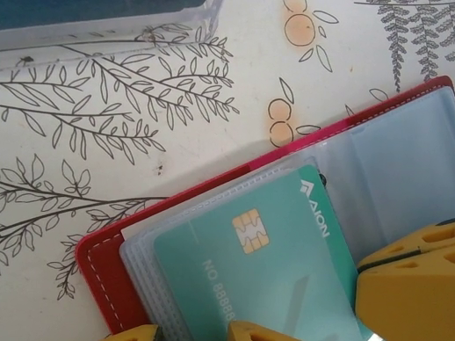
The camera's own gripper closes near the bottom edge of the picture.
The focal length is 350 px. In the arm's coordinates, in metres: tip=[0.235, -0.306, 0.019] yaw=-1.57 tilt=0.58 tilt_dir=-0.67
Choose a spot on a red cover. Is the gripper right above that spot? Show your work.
Red cover: pixel (97, 257)
Going straight down, the gripper lands at: (193, 339)
Gap right in the image ≈ -0.024 m
Gap up in the image ≈ 0.023 m
Image right, in the arm's axes = (cos(yaw), sin(yaw)) = (cos(-1.57), sin(-1.57)) = (0.001, -1.000)
Image up, in the arm's axes = (-sin(yaw), cos(yaw)) = (1.000, 0.001)
Move = gap right * image right + gap up * image up = -0.024 * (0.001, -1.000) + 0.023 * (1.000, 0.001) = (0.023, 0.024) m
Target = tip + move = (0.235, -0.306) + (0.023, 0.024) = (0.258, -0.282) m
Distance to move = sqrt(0.023^2 + 0.024^2) = 0.033 m
Lined up (within 0.02 m)? 0.033 >= 0.02, so no
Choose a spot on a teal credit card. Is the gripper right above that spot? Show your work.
Teal credit card: pixel (263, 259)
Going straight down, the gripper lands at: (193, 339)
Gap right in the image ≈ 0.021 m
Gap up in the image ≈ 0.021 m
Image right, in the arm's axes = (cos(yaw), sin(yaw)) = (cos(-1.57), sin(-1.57)) = (0.001, -1.000)
Image up, in the arm's axes = (-sin(yaw), cos(yaw)) = (1.000, 0.001)
Move = gap right * image right + gap up * image up = 0.021 * (0.001, -1.000) + 0.021 * (1.000, 0.001) = (0.021, -0.021) m
Target = tip + move = (0.235, -0.306) + (0.021, -0.021) = (0.256, -0.327) m
Distance to move = sqrt(0.021^2 + (-0.021)^2) = 0.030 m
Lined up (within 0.02 m)? 0.030 >= 0.02, so no
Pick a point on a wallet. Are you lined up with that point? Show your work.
Wallet: pixel (394, 162)
Going straight down, the gripper lands at: (193, 339)
Gap right in the image ≈ 0.079 m
Gap up in the image ≈ 0.051 m
Image right, in the arm's axes = (cos(yaw), sin(yaw)) = (cos(-1.57), sin(-1.57)) = (0.001, -1.000)
Image up, in the arm's axes = (-sin(yaw), cos(yaw)) = (1.000, 0.001)
Move = gap right * image right + gap up * image up = 0.079 * (0.001, -1.000) + 0.051 * (1.000, 0.001) = (0.051, -0.079) m
Target = tip + move = (0.235, -0.306) + (0.051, -0.079) = (0.286, -0.385) m
Distance to move = sqrt(0.051^2 + (-0.079)^2) = 0.094 m
Lined up (within 0.02 m)? 0.094 >= 0.02, so no
